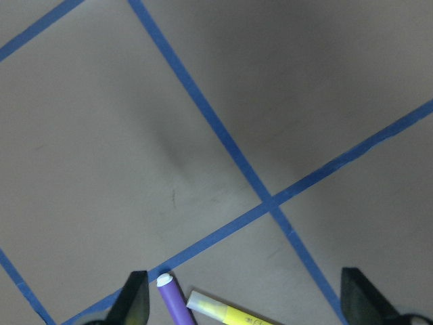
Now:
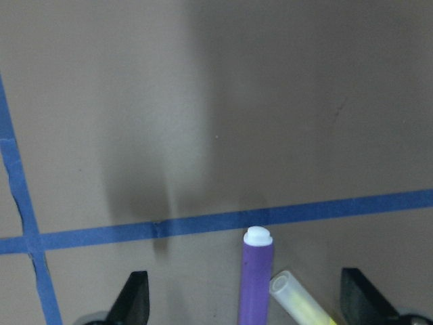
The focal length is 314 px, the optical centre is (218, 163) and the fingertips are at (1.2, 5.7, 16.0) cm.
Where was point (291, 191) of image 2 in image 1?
[172, 246]
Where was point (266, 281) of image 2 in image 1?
[180, 301]
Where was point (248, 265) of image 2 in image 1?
[164, 297]
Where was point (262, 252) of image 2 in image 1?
[168, 287]
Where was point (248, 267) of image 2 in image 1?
[164, 298]
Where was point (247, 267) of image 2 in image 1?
[164, 298]
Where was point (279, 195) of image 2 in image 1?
[167, 251]
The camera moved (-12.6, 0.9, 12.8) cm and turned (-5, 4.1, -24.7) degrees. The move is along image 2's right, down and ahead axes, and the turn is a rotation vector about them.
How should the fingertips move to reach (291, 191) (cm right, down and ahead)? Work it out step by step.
Match in image 1: (172, 246)
Lens distortion: small
Without the rotation = (172, 246) rotated by (5, -4.1, 24.7) degrees = (125, 188)
Shift in x = 125 − 291 = -166 px
Pixels from centre = 125 − 218 = -93 px
Depth = (focal length × move right − pixels from centre × move ahead) ÷ shift = (314 × (-12.6) − (-93) × 12.8) ÷ (-166) = (-3956.4 − (-1190.4)) ÷ (-166) = -2766 ÷ (-166) = 16.7 cm
Right of the camera = (x − centre x) × depth ÷ focal length = (291 − 218) × 16.7 ÷ 314 = 3.9 cm
Down from the camera = (y − centre y) × depth ÷ focal length = (191 − 163) × 16.7 ÷ 314 = 1.5 cm
From the fingertips = (right, down, depth) − fingertips = (3.9, 1.5, 16.7) − (1.2, 5.7, 16.0) = (2.7, -4.2, 0.7) cm
If I closed now, would that point be between the fingertips? no
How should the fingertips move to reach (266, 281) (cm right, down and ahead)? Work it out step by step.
Match in image 1: (180, 301)
Lens distortion: small
Without the rotation = (180, 301) rotated by (5, -4.1, 24.7) degrees = (111, 240)
Shift in x = 111 − 266 = -155 px
Pixels from centre = 111 − 218 = -107 px
Depth = (focal length × move right − pixels from centre × move ahead) ÷ shift = (314 × (-12.6) − (-107) × 12.8) ÷ (-155) = (-3956.4 − (-1369.6)) ÷ (-155) = -2586.8 ÷ (-155) = 16.7 cm
Right of the camera = (x − centre x) × depth ÷ focal length = (266 − 218) × 16.7 ÷ 314 = 2.6 cm
Down from the camera = (y − centre y) × depth ÷ focal length = (281 − 163) × 16.7 ÷ 314 = 6.3 cm
From the fingertips = (right, down, depth) − fingertips = (2.6, 6.3, 16.7) − (1.2, 5.7, 16.0) = (1.4, 0.6, 0.7) cm
If I closed now, would that point be between the fingertips? maybe
